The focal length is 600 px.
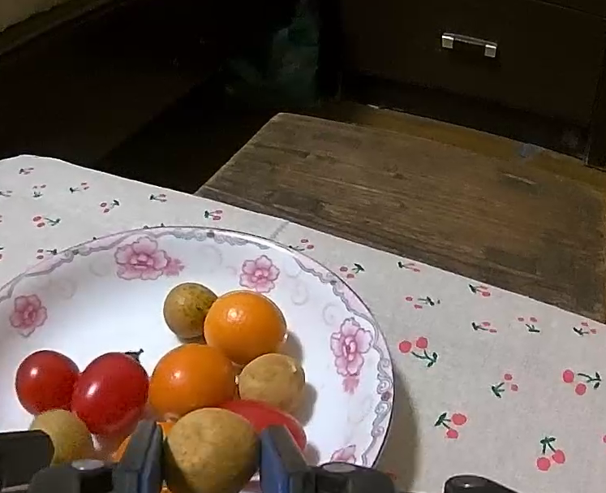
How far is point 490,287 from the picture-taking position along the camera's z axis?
306 millimetres

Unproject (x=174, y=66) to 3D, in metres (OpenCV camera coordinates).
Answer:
(-0.145, -0.213, 0.675)

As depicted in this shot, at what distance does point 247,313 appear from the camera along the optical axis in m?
0.242

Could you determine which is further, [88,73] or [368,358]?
[88,73]

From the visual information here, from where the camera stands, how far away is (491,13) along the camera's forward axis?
0.864 metres

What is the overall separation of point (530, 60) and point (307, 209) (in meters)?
0.675

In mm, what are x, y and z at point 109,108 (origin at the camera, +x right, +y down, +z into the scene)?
(-193, -144, 584)

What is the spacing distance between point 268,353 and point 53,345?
10.1 centimetres

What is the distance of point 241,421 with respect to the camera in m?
0.146

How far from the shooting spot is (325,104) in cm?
103.9

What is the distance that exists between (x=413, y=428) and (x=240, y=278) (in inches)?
4.20

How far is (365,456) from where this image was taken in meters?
0.192

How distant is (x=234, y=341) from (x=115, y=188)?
184 mm

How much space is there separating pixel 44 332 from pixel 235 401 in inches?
4.21

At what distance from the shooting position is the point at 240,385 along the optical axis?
0.741 ft

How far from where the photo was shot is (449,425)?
24.0 centimetres

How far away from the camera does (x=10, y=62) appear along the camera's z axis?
1.452ft

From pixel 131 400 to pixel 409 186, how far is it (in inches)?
10.02

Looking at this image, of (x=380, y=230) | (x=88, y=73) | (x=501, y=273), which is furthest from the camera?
(x=88, y=73)

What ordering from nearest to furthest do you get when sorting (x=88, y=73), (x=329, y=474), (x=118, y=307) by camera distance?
(x=329, y=474) → (x=118, y=307) → (x=88, y=73)

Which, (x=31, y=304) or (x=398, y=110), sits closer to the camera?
(x=31, y=304)

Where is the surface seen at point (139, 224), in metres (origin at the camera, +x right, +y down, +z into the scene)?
(-0.096, -0.014, 0.347)

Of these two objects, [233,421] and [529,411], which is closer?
[233,421]
